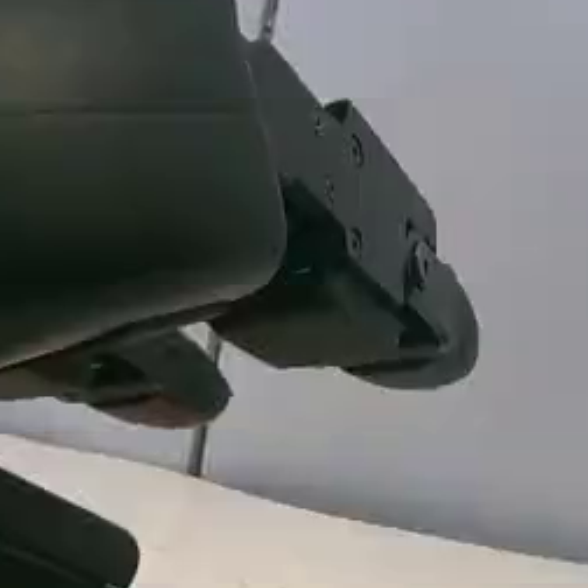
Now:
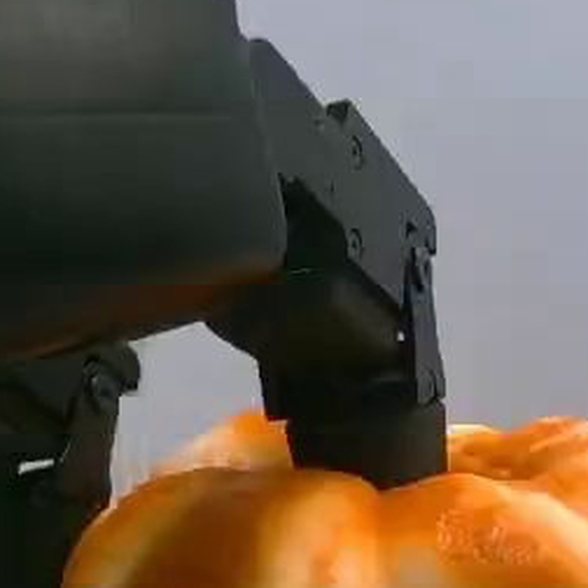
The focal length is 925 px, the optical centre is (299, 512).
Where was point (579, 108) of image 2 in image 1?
out of view
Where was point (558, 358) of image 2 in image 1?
out of view
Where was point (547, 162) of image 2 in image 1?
out of view
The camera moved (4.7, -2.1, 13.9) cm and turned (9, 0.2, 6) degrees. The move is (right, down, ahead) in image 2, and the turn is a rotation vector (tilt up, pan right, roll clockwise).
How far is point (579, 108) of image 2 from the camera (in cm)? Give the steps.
Match in image 1: out of view, so can't triangulate
Estimated depth: about 37.7 cm
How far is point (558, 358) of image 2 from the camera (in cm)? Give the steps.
Match in image 1: out of view, so can't triangulate
Estimated depth: about 40.4 cm
